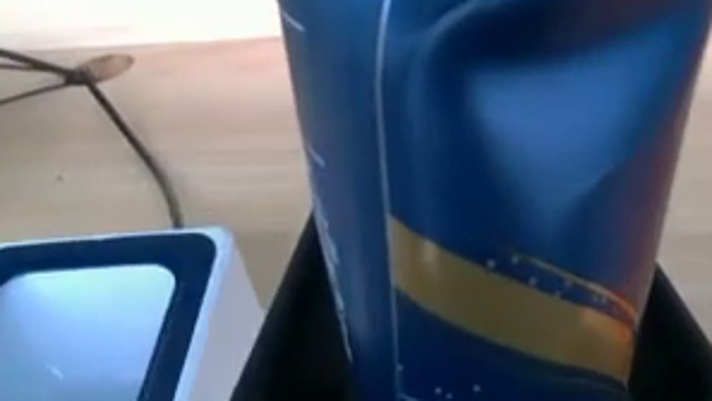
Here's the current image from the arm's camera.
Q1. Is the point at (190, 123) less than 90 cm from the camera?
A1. Yep

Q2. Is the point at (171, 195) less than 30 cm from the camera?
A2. Nope

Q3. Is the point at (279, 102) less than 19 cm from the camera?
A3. Nope

